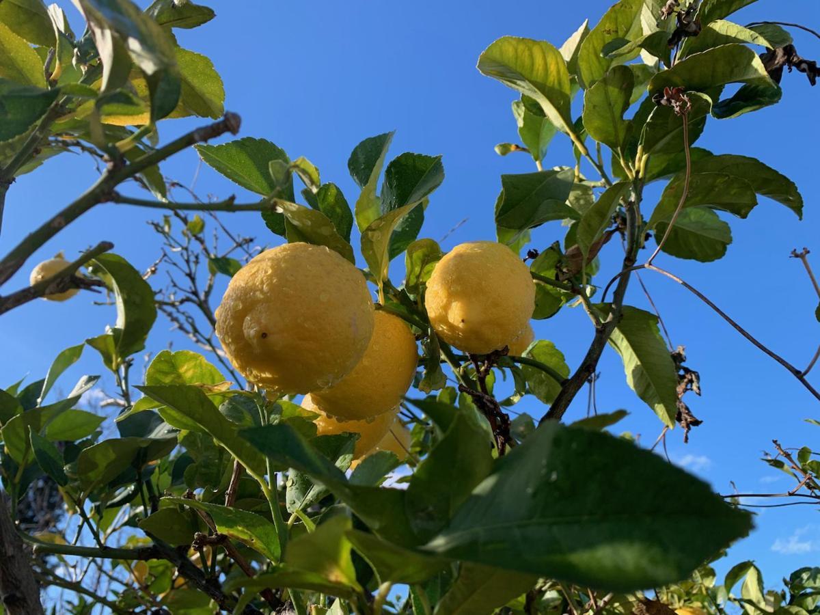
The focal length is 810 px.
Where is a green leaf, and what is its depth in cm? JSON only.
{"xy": [592, 519], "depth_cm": 23.5}
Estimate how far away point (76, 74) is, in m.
0.466
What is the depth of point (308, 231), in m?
0.429
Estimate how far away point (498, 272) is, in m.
0.468
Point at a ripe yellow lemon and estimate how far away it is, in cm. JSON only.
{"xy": [296, 318], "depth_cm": 37.2}
